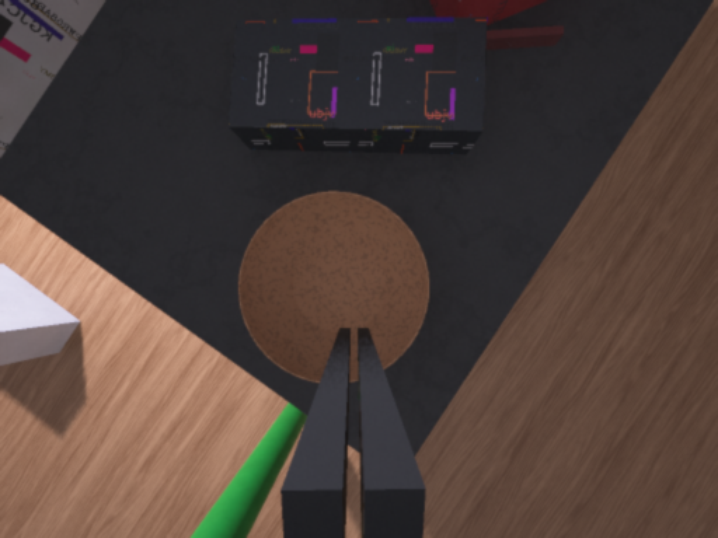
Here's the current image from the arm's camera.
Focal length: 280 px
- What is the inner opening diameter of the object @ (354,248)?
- 6.6 inches
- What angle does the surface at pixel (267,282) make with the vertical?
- 39 deg
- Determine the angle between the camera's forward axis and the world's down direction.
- 4 deg
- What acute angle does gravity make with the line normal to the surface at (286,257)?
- 44 deg
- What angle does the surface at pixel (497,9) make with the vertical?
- 0 deg
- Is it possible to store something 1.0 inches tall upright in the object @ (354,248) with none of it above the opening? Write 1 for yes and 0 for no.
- 1
